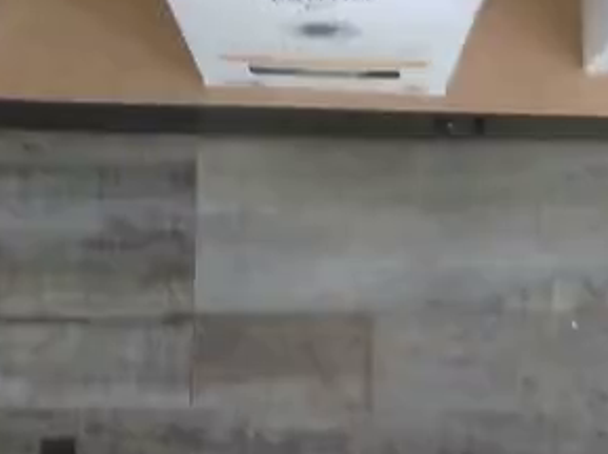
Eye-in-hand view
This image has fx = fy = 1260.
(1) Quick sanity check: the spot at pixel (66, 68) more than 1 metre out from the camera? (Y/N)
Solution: N.
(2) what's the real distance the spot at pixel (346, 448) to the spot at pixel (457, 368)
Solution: Around 0.074 metres.
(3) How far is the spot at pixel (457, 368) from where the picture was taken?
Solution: Around 0.681 metres.
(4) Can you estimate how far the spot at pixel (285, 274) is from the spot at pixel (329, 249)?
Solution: Around 0.028 metres.
